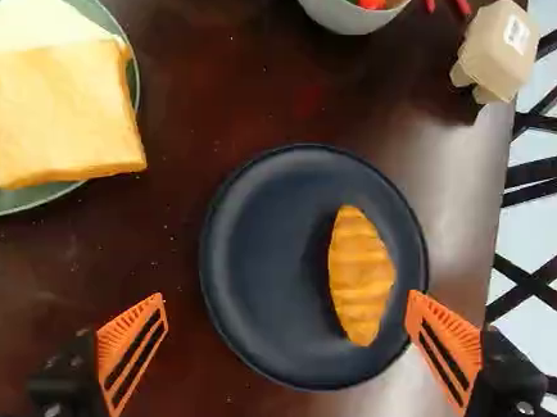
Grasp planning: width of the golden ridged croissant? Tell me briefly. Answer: Roughly 2.6in.
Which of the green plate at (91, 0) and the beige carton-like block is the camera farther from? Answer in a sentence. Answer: The beige carton-like block is the farther one.
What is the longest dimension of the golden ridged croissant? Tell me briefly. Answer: Around 5.4in long.
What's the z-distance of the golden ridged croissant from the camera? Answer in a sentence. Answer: That's 11.9in.
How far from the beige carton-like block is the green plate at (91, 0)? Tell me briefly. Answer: Just about 19.0in.
